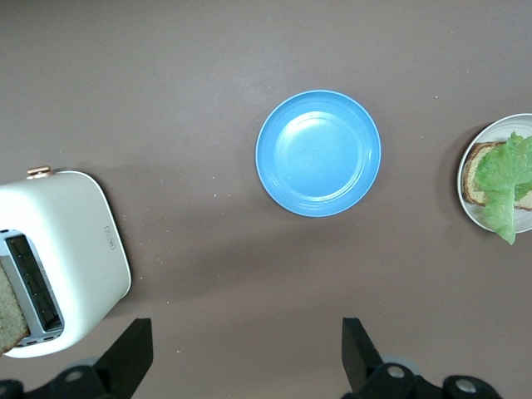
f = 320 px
(1) What left-right shift would put the TCP in line with the blue plate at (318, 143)?
Solution: right by 9.0 cm
(2) Does the toaster lie left or right of the jaws?
Solution: left
(3) how much further does the gripper need to advance to be level with the blue plate
Solution: 36.5 cm
(4) What's the vertical misalignment between the gripper heading and the blue plate, seen in the wrist cam?
Solution: up by 12.6 cm
(5) How far forward along the gripper's pointing direction does the toaster sit relative to the gripper's fingertips?
Solution: 22.8 cm
